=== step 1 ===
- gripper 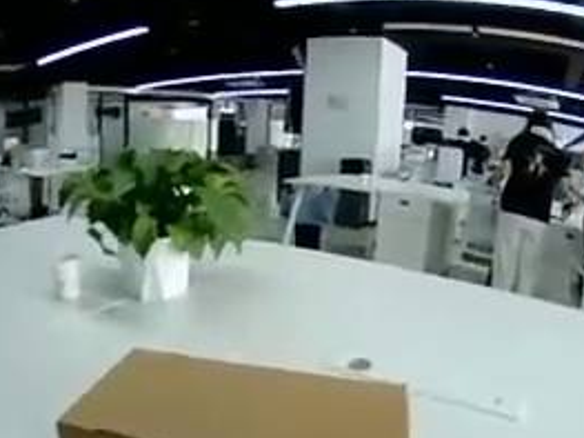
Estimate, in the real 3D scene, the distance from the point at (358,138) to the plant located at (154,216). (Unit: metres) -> 5.29 m
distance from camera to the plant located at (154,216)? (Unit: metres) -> 0.84 m
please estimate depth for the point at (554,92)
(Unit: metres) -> 5.80 m
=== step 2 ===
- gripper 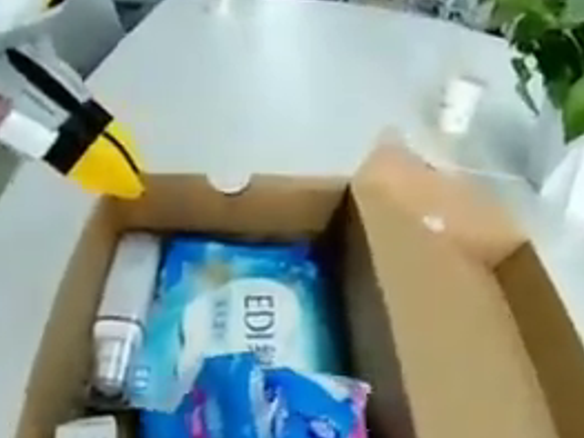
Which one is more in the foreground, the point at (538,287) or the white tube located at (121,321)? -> the white tube located at (121,321)
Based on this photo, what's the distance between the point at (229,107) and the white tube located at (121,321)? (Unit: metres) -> 0.41 m
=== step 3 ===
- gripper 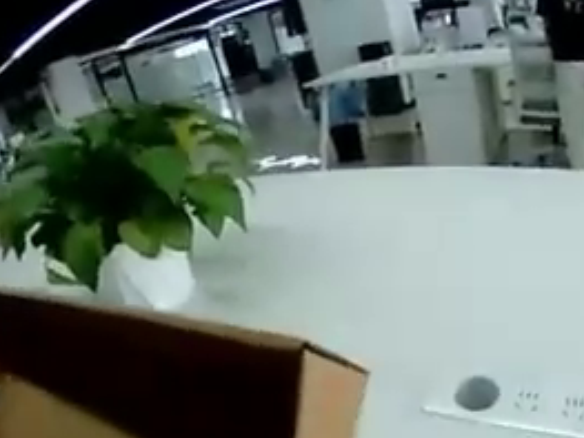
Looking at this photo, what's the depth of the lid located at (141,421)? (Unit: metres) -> 0.19 m
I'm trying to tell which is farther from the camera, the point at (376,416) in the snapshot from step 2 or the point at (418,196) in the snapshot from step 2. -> the point at (418,196) in the snapshot from step 2
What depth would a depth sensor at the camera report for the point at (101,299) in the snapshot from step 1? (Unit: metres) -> 0.89 m
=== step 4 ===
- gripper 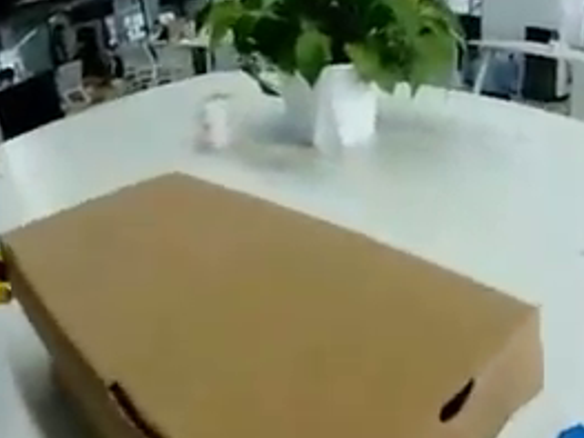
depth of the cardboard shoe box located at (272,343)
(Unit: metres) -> 0.15 m
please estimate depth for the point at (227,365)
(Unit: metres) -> 0.14 m
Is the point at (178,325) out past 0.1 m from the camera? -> yes
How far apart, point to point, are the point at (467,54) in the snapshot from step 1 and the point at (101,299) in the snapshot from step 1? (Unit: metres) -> 6.50 m
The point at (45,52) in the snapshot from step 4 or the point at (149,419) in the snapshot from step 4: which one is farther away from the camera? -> the point at (45,52) in the snapshot from step 4
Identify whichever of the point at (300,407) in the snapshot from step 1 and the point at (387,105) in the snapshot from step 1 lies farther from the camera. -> the point at (387,105) in the snapshot from step 1
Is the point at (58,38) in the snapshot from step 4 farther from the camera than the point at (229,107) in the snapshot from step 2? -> yes
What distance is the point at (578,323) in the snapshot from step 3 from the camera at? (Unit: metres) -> 0.40 m
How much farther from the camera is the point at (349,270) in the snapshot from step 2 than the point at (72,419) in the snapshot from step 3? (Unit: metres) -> 0.05 m
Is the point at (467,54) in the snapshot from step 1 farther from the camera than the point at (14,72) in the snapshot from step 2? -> yes
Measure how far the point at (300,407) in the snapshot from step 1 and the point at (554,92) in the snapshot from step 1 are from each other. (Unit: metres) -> 6.89 m
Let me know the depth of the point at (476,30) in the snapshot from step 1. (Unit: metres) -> 4.98 m
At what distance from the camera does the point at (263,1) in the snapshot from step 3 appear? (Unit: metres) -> 5.80 m
